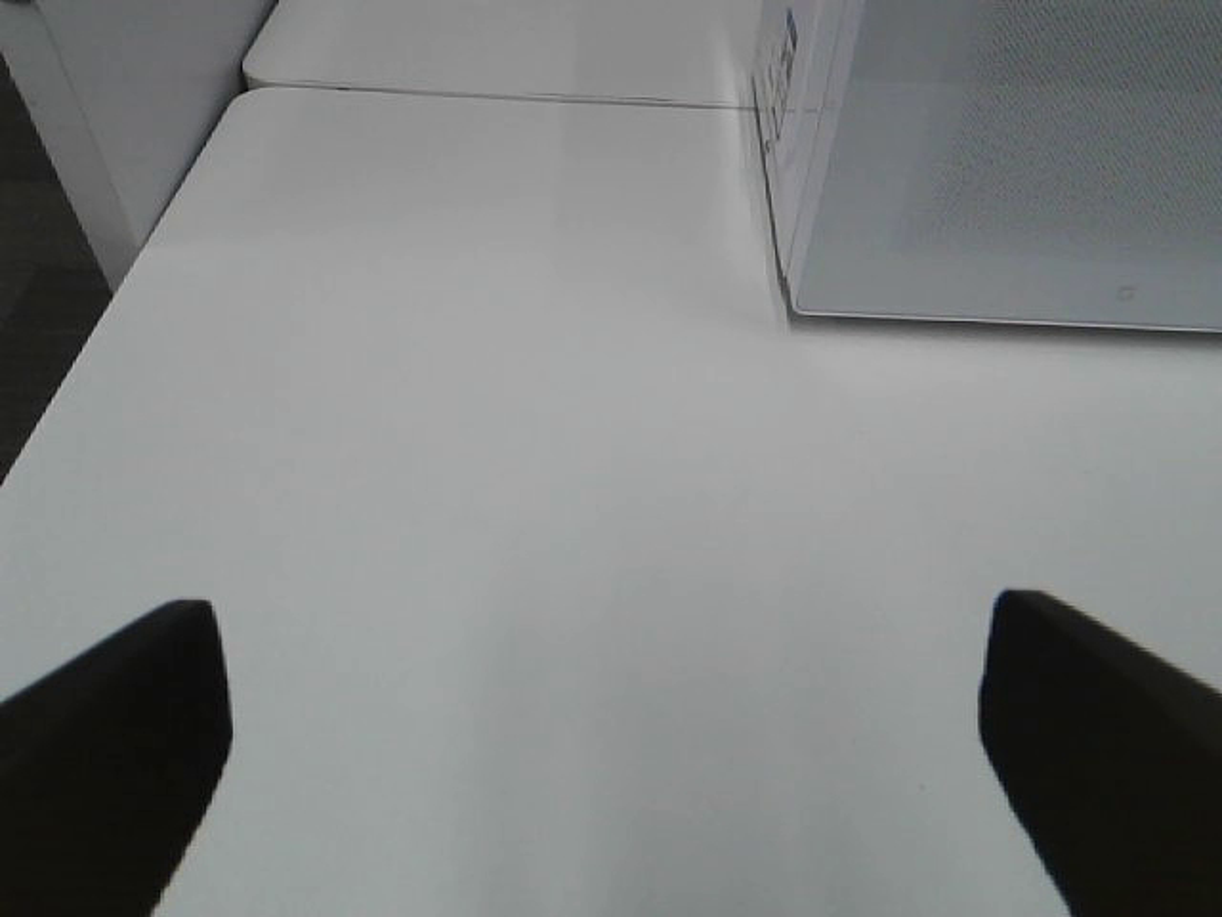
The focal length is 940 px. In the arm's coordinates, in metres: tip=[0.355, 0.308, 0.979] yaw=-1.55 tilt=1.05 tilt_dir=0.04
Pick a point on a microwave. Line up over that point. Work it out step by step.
Microwave: at (1012, 155)
Spot straight below the gripper: below the picture
Error right in the picture: about 0.190 m
Error up in the picture: about 0.327 m
Picture right, in the arm's axes = (cos(yaw), sin(yaw)) = (cos(-1.55), sin(-1.55)) = (0.021, -1.000)
Picture up, in the arm's axes = (-sin(yaw), cos(yaw)) = (1.000, 0.021)
Move = error right * picture right + error up * picture up = 0.190 * (0.021, -1.000) + 0.327 * (1.000, 0.021) = (0.331, -0.183) m
Goal = tip + move = (0.355, 0.308) + (0.331, -0.183) = (0.686, 0.125) m
Length of the move = sqrt(0.331^2 + (-0.183)^2) = 0.378 m
Lined up to begin with (within 0.02 m)? 0.378 >= 0.02, so no
